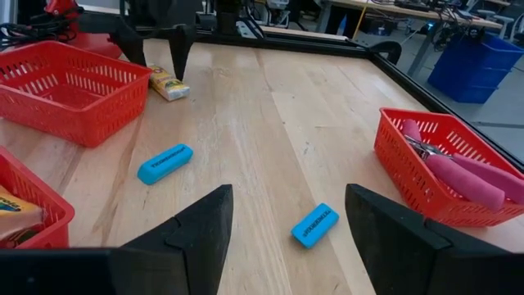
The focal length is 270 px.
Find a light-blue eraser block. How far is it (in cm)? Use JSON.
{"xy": [319, 221], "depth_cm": 24.5}
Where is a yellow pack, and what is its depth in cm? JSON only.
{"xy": [166, 84], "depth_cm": 37.9}
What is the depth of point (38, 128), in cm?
28.6
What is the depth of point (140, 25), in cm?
35.3
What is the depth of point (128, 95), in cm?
29.8
